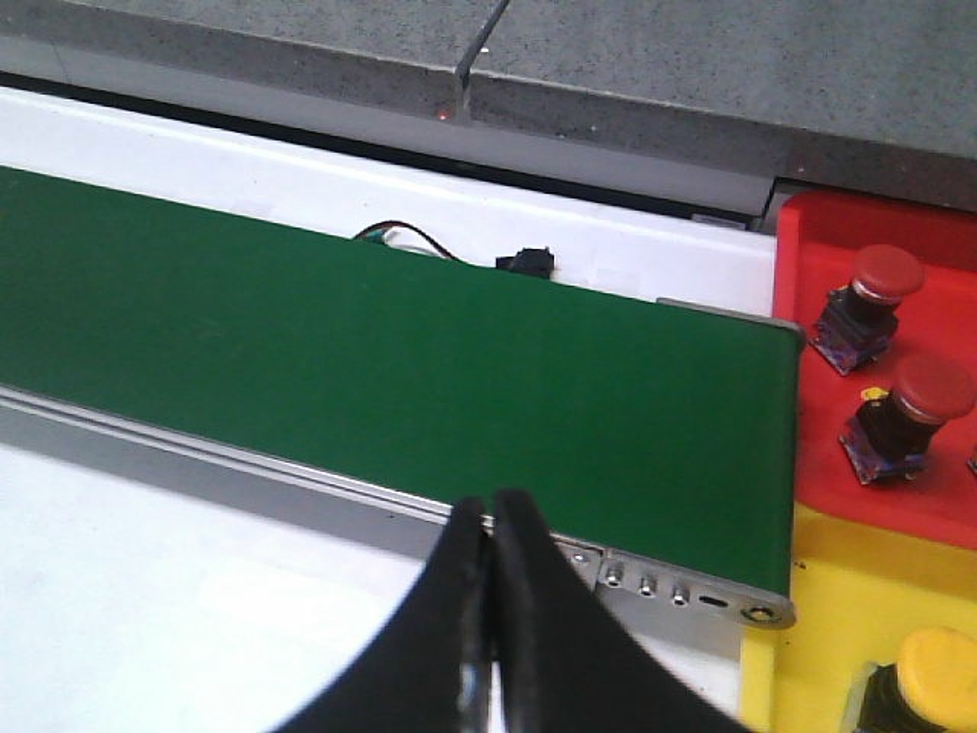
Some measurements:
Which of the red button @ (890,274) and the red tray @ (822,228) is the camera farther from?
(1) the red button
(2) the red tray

(2) the red tray

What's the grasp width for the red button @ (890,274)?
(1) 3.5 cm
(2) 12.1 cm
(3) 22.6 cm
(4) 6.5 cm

(1) 3.5 cm

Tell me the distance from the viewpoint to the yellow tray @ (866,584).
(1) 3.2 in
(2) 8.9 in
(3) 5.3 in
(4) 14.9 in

(4) 14.9 in

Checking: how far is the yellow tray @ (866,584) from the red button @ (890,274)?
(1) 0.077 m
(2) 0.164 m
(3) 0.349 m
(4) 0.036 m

(2) 0.164 m

